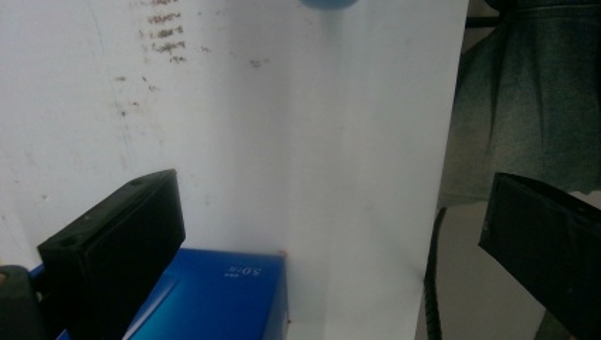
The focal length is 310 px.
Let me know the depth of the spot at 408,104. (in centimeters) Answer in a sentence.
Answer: The distance between the lens and the spot at 408,104 is 25.4 cm.
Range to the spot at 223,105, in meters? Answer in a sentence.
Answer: Relative to the camera, the spot at 223,105 sits at a depth of 0.274 m.
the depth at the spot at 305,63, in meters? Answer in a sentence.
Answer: The spot at 305,63 sits 0.253 m from the camera.
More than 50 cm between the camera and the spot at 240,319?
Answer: nope
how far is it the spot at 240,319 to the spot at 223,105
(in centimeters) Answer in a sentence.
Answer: The real-world distance between the spot at 240,319 and the spot at 223,105 is approximately 18.2 cm.
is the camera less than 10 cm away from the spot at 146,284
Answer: yep
